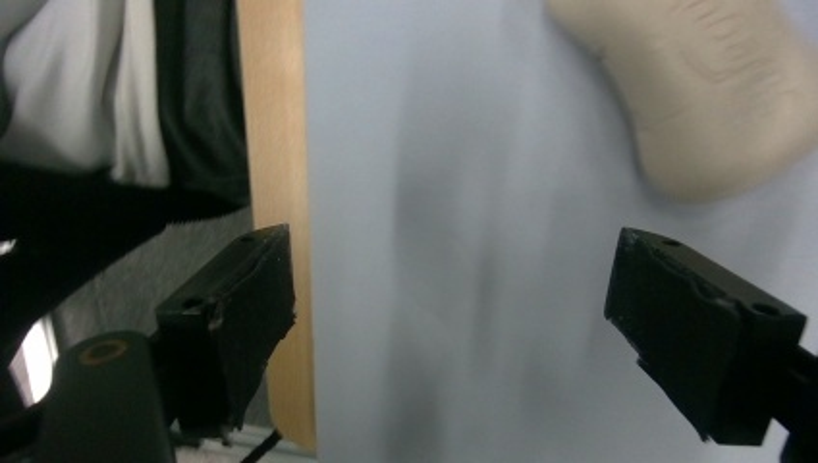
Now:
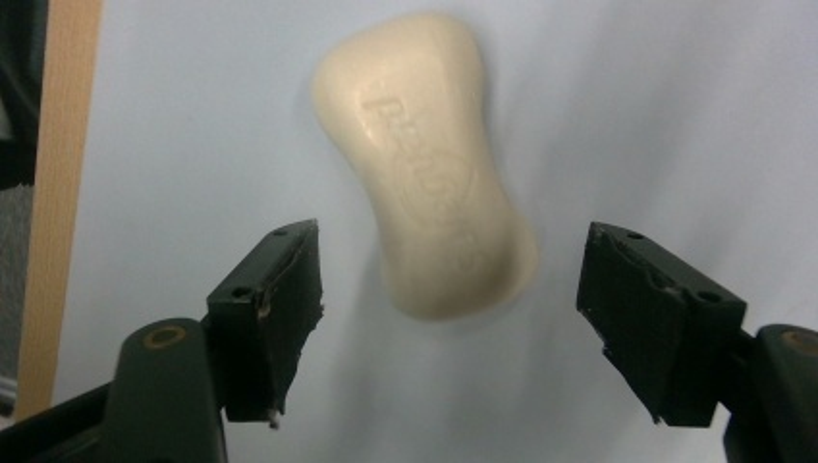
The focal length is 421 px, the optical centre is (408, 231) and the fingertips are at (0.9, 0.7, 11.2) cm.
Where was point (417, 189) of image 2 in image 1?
[703, 39]
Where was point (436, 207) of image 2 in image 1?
[731, 50]
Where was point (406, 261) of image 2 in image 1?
[690, 129]
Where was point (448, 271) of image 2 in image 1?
[747, 124]
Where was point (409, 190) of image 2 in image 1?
[693, 42]
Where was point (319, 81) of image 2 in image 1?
out of view
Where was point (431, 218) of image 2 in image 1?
[722, 66]
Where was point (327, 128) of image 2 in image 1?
[564, 20]
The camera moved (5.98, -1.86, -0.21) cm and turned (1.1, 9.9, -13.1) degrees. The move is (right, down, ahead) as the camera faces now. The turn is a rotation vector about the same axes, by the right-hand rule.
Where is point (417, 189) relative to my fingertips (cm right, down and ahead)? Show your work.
Same point in image 1: (703, 39)
Lens distortion: small
Without the rotation = (703, 39) rotated by (-1.1, -9.9, 13.1) degrees = (634, 124)
Parallax in x = 634 - 417 = 217 px
Pixels from centre = 634 - 408 = 226 px
Depth = (focal length * move right - pixels from centre * move ahead) / parallax = (421 * 5.98 - 226 * (-0.21)) / 217 = (2517.58 - (-47.46)) / 217 = 2565.04 / 217 = 11.8 cm
Right of the camera = (x - centre x) * depth / focal length = (417 - 408) * 11.8 / 421 = 0.3 cm
Down from the camera = (y - centre y) * depth / focal length = (189 - 231) * 11.8 / 421 = -1.2 cm
From the fingertips = (right, down, depth) - fingertips = (0.3, -1.2, 11.8) - (0.9, 0.7, 11.2) = (-0.6, -1.9, 0.6) cm
Between the fingers? maybe
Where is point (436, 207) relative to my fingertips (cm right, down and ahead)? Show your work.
Same point in image 1: (731, 50)
Lens distortion: small
Without the rotation = (731, 50) rotated by (-1.1, -9.9, 13.1) degrees = (654, 140)
Parallax in x = 654 - 436 = 218 px
Pixels from centre = 654 - 408 = 246 px
Depth = (focal length * move right - pixels from centre * move ahead) / parallax = (421 * 5.98 - 246 * (-0.21)) / 218 = (2517.58 - (-51.66)) / 218 = 2569.24 / 218 = 11.8 cm
Right of the camera = (x - centre x) * depth / focal length = (436 - 408) * 11.8 / 421 = 0.8 cm
Down from the camera = (y - centre y) * depth / focal length = (207 - 231) * 11.8 / 421 = -0.7 cm
From the fingertips = (right, down, depth) - fingertips = (0.8, -0.7, 11.8) - (0.9, 0.7, 11.2) = (-0.1, -1.4, 0.6) cm
Between the fingers? maybe
